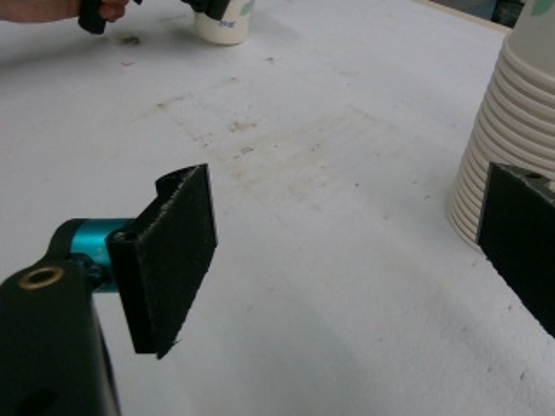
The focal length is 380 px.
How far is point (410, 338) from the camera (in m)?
0.172
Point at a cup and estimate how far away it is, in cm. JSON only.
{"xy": [226, 30], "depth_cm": 37.6}
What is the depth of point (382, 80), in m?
0.341
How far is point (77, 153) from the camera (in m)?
0.262
